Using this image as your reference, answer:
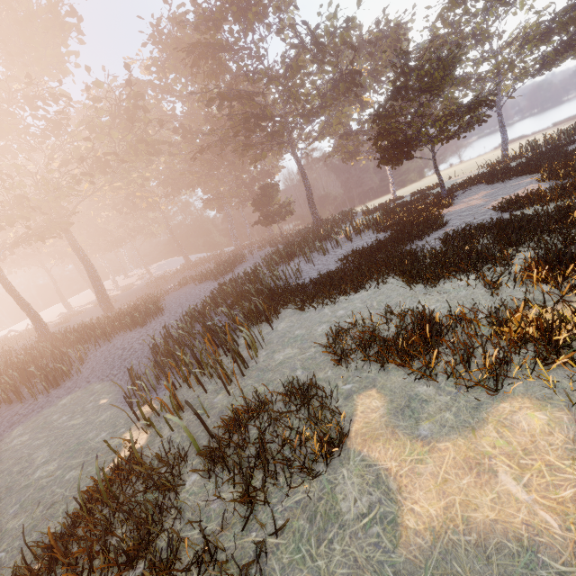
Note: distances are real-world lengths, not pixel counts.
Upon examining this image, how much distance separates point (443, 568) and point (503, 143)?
133 feet

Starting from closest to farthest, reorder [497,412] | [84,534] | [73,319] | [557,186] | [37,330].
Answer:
[497,412]
[84,534]
[557,186]
[37,330]
[73,319]

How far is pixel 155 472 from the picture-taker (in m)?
5.55

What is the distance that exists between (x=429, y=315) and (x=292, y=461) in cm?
414

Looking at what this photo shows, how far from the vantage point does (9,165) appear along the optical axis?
25.4m

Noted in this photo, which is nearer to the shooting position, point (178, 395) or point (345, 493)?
point (345, 493)

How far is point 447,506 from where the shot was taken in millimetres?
3131

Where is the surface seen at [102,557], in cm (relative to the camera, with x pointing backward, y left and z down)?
(-400, 258, 374)

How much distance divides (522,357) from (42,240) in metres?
35.2

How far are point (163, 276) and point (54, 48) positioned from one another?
107 feet

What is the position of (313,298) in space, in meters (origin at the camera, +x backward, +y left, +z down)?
(-11.57, -1.03, 0.42)

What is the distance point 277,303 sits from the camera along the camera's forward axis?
13.2 m

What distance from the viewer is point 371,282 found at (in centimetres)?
1068

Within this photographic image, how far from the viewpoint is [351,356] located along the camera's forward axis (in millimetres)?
6586

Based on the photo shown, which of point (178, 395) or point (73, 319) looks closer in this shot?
point (178, 395)

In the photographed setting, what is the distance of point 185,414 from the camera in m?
7.27

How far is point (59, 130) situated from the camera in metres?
26.5

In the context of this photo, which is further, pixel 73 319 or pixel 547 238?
pixel 73 319

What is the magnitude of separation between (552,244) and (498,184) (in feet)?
43.4

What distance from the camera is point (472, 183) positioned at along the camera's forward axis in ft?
66.3

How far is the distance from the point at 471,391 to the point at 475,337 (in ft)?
3.47

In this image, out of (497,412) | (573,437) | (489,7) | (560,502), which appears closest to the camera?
(560,502)

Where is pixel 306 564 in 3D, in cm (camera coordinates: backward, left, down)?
(-316, -20, 304)
